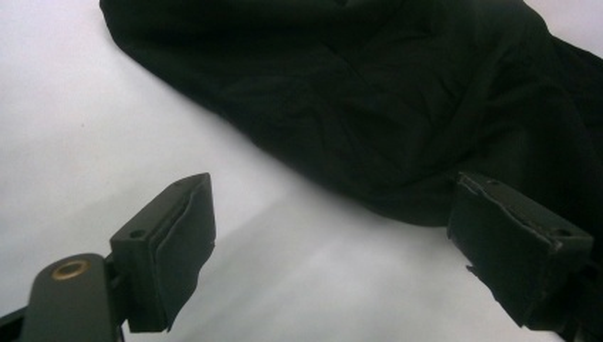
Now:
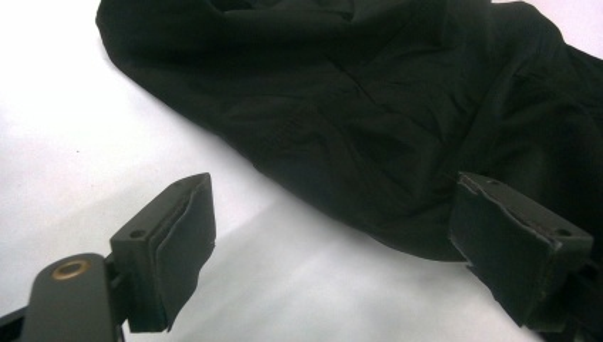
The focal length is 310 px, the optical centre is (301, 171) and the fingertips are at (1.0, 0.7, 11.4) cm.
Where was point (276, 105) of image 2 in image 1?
[273, 86]
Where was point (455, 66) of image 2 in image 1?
[443, 50]
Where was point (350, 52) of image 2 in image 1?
[344, 38]
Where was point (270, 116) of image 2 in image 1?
[267, 95]
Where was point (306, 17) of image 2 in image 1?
[302, 3]
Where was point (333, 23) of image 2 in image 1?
[328, 8]
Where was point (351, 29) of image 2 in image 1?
[345, 14]
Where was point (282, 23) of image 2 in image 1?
[279, 8]
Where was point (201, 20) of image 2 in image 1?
[202, 2]
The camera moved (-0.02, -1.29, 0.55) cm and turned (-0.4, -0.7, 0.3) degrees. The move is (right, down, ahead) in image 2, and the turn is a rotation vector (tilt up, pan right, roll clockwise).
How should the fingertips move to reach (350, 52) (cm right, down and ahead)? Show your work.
Match in image 1: (344, 38)
Lens distortion: small
With the camera's turn undone = (344, 38) rotated by (0.4, 0.7, -0.3) degrees = (347, 35)
Disparity in y = 35 − 52 = -17 px
Pixels from centre = 35 − 171 = -136 px
Depth = (focal length × move down − pixels from centre × move ahead) / disparity = (310 × (-1.29) − (-136) × 0.55) / (-17) = (-399.9 − (-74.8)) / (-17) = -325.1 / (-17) = 19.1 cm
Right of the camera = (x − centre x) × depth / focal length = (350 − 301) × 19.1 / 310 = 3.0 cm
Down from the camera = (y − centre y) × depth / focal length = (52 − 171) × 19.1 / 310 = -7.3 cm
Offset = (right, down, depth) − fingertips = (3.0, -7.3, 19.1) − (1.0, 0.7, 11.4) = (2.0, -8.0, 7.7) cm
Is that point where the fingertips would close? no
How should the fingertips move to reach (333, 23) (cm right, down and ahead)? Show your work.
Match in image 1: (328, 8)
Lens distortion: small
With the camera's turn undone = (328, 8) rotated by (0.4, 0.7, -0.3) degrees = (331, 5)
Disparity in y = 5 − 23 = -18 px
Pixels from centre = 5 − 171 = -166 px
Depth = (focal length × move down − pixels from centre × move ahead) / disparity = (310 × (-1.29) − (-166) × 0.55) / (-18) = (-399.9 − (-91.3)) / (-18) = -308.6 / (-18) = 17.1 cm
Right of the camera = (x − centre x) × depth / focal length = (333 − 301) × 17.1 / 310 = 1.8 cm
Down from the camera = (y − centre y) × depth / focal length = (23 − 171) × 17.1 / 310 = -8.2 cm
Offset = (right, down, depth) − fingertips = (1.8, -8.2, 17.1) − (1.0, 0.7, 11.4) = (0.8, -8.9, 5.7) cm
Is that point where the fingertips would close? no
